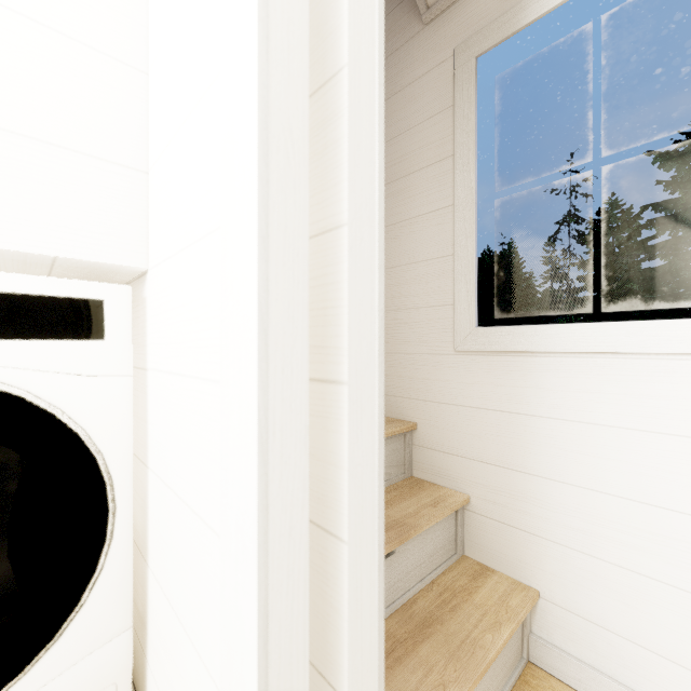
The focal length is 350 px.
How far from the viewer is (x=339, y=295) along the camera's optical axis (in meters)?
0.49

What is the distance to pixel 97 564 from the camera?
70 cm

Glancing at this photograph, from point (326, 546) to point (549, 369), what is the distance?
3.54 feet

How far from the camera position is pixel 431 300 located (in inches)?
63.1

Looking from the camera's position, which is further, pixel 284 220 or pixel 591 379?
pixel 591 379

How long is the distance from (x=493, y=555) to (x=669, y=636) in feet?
1.70

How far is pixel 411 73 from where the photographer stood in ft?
5.52

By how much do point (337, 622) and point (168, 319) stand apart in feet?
1.90

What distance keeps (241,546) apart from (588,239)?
57.4 meters

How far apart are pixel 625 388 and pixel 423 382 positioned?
75 cm

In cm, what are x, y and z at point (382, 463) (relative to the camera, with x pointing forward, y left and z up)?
(52, -6, -18)

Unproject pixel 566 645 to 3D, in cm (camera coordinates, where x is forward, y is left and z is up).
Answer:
(120, -77, -104)

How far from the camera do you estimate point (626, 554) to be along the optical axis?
1083 millimetres

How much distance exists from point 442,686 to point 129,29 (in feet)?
5.73

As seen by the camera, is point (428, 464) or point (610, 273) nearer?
point (428, 464)

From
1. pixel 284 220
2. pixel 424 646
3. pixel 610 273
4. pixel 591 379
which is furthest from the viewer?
pixel 610 273

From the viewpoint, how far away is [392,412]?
1772 mm

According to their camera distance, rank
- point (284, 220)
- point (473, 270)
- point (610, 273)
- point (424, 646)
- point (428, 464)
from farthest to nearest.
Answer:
point (610, 273) > point (428, 464) > point (473, 270) > point (424, 646) > point (284, 220)

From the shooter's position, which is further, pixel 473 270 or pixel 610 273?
pixel 610 273

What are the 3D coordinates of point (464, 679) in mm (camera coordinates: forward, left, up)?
(928, -320, -897)

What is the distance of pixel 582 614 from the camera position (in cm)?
117

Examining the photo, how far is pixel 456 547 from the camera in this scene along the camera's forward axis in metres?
1.46

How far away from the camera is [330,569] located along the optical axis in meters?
0.50
